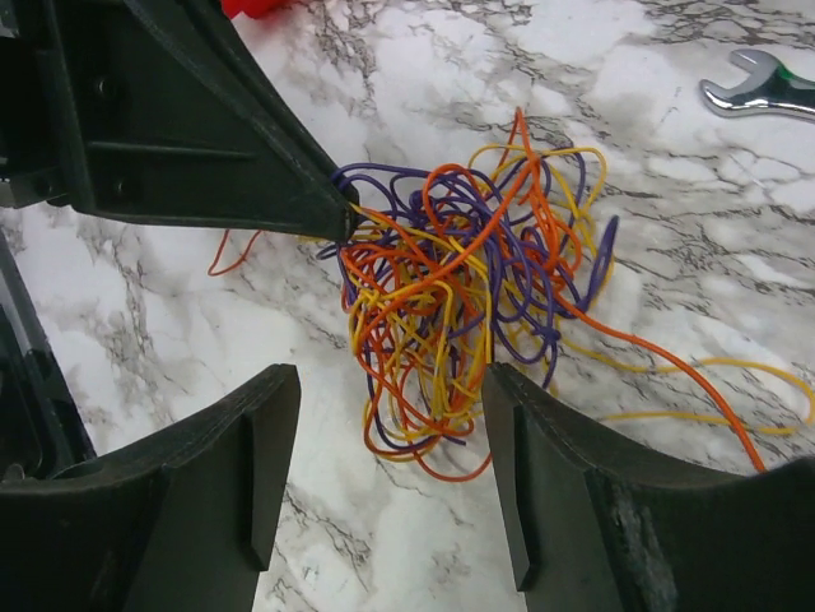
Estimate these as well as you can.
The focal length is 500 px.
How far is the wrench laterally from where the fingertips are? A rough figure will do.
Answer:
14 cm to the right
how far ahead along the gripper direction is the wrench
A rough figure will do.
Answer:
9 cm
